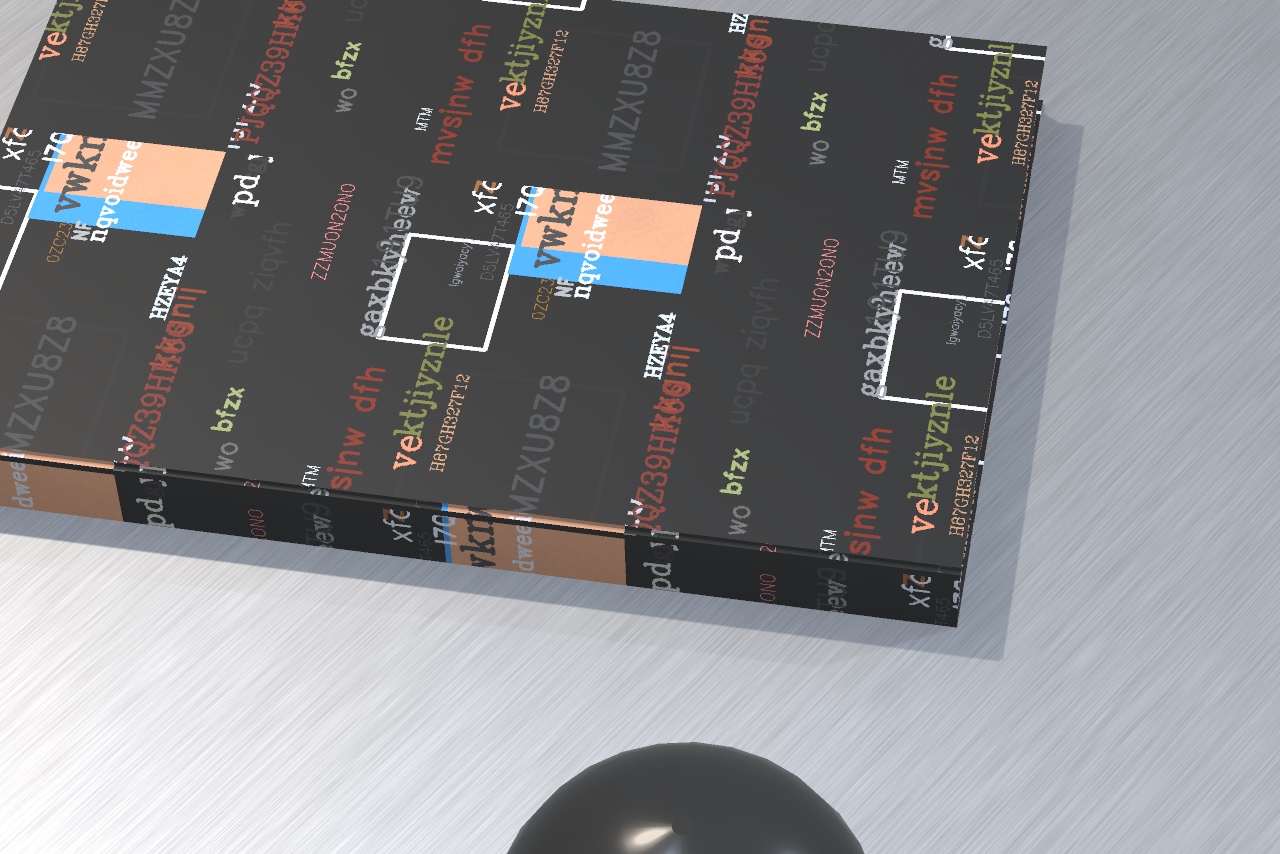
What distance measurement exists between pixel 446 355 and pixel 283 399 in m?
0.033

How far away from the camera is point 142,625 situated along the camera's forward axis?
0.726m

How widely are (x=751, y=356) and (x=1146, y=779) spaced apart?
0.116 meters

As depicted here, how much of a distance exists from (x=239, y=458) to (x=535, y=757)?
0.084 m

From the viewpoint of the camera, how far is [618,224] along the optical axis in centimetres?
77.1

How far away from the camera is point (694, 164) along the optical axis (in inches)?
30.76

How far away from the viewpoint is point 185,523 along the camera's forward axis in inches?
29.15

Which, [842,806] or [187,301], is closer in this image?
[842,806]

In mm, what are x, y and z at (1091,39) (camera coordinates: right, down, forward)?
(98, -84, 827)

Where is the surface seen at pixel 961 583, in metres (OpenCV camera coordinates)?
(0.061, 0.030, 0.727)

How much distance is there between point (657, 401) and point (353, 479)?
0.200ft

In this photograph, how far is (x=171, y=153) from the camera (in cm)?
78.7

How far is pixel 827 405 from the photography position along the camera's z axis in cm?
73.7

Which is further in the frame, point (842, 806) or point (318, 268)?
point (318, 268)

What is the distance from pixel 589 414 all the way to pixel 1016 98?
0.123m

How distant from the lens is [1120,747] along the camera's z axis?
27.62 inches

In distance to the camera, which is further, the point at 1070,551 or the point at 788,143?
the point at 788,143

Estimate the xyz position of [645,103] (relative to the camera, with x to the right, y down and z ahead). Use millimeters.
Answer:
(1, -67, 794)

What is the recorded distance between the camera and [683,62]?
802mm

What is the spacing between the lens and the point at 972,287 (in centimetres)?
75.7

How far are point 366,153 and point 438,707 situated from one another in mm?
133
